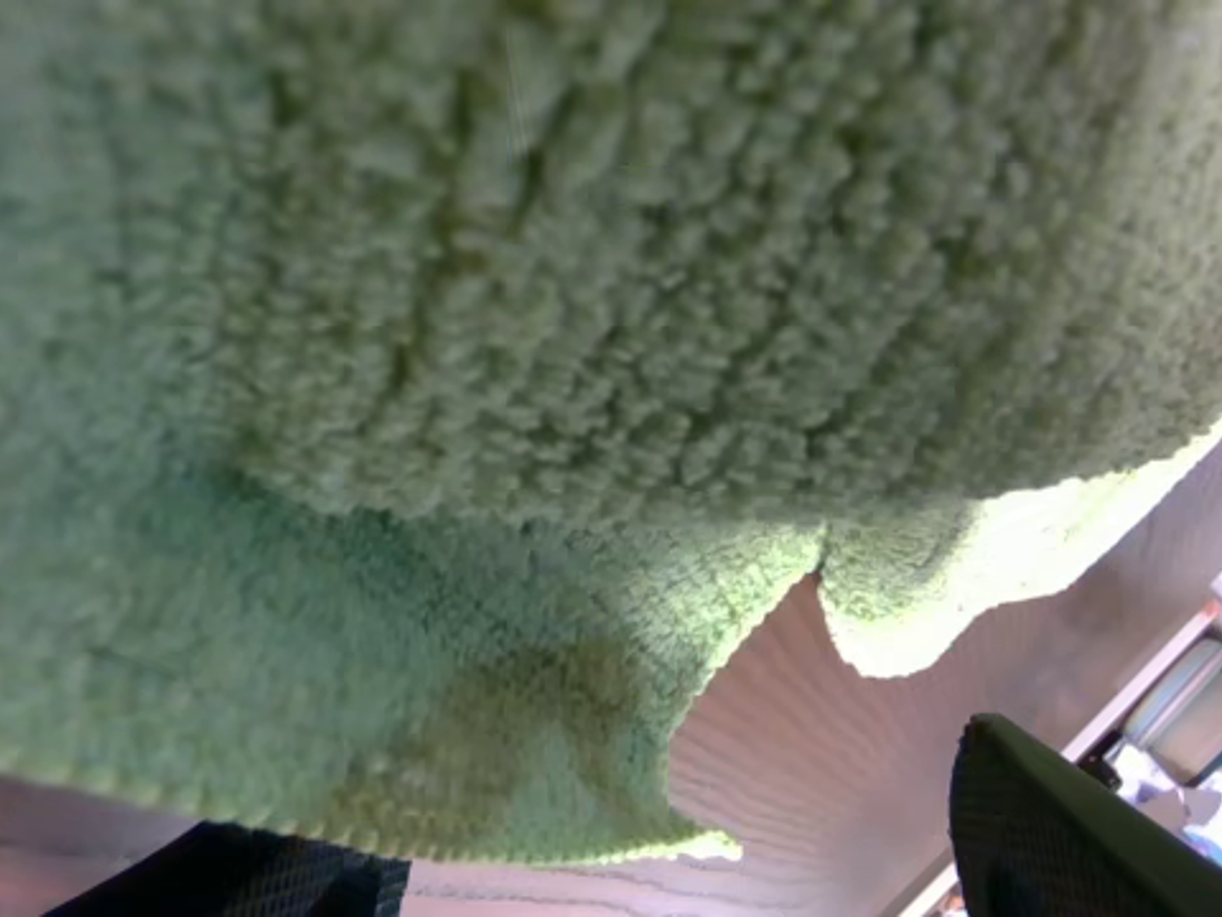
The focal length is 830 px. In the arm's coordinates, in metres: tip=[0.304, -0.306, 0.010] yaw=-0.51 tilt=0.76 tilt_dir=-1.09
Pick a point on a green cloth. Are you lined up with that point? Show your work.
Green cloth: at (446, 329)
Where the gripper would land, going straight down: (577, 637)
Error right in the image ≈ -0.010 m
Error up in the image ≈ 0.061 m
Image right, in the arm's axes = (cos(yaw), sin(yaw)) = (cos(-0.51), sin(-0.51)) = (0.873, -0.488)
Image up, in the arm's axes = (-sin(yaw), cos(yaw)) = (0.488, 0.873)
Move = error right × image right + error up × image up = -0.010 × (0.873, -0.488) + 0.061 × (0.488, 0.873) = (0.021, 0.058) m
Goal = tip + move = (0.304, -0.306) + (0.021, 0.058) = (0.325, -0.248) m
Distance to move = √(0.021² + 0.058²) = 0.062 m
Lined up (within 0.02 m)? 0.062 ≥ 0.02, so no
